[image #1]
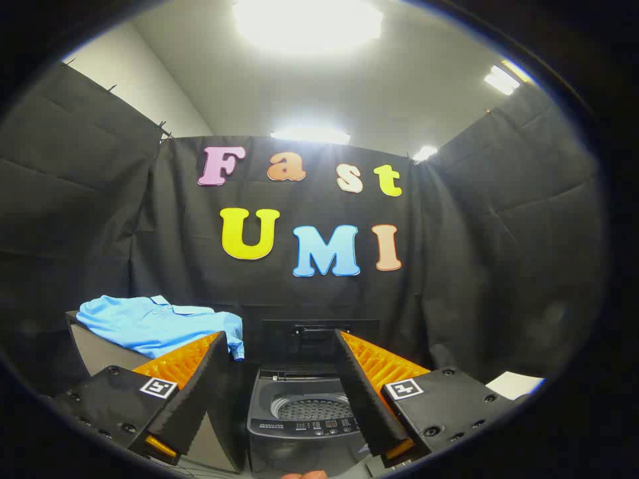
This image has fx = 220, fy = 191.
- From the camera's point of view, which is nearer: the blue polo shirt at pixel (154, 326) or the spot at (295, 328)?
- the blue polo shirt at pixel (154, 326)
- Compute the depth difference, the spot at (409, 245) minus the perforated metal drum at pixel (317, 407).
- 0.87 m
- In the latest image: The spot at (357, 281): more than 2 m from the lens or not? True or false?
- false
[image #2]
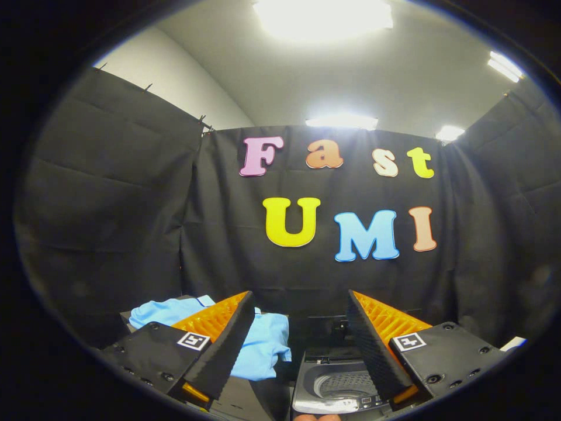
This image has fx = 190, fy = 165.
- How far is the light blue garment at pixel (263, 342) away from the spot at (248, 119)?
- 3.16 m
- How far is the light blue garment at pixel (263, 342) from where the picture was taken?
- 0.31 m
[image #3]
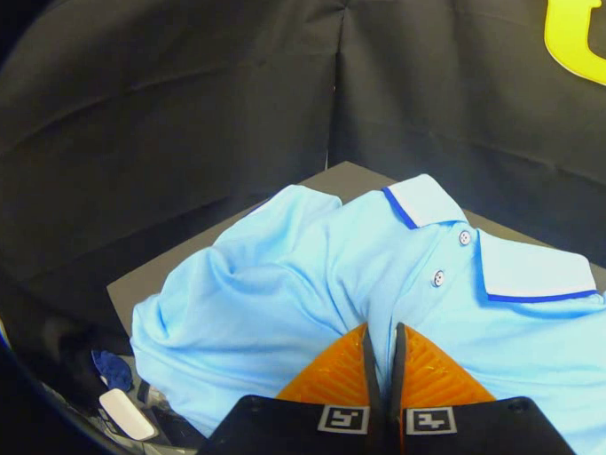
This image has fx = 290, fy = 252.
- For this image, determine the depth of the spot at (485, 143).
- 0.56 m
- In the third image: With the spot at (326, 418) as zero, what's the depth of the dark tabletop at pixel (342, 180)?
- 0.26 m
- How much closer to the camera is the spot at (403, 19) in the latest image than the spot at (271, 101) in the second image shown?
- 1.92 m
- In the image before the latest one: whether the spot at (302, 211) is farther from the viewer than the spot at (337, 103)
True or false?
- false
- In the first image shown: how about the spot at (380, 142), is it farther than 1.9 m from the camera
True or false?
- true
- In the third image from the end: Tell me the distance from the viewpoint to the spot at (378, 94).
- 1.98 m
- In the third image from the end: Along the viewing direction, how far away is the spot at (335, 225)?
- 1.21 m
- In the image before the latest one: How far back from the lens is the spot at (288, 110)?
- 2.60 m
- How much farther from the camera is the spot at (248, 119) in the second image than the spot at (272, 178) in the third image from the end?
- 1.50 m
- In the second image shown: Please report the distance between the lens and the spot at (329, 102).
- 2.28 m
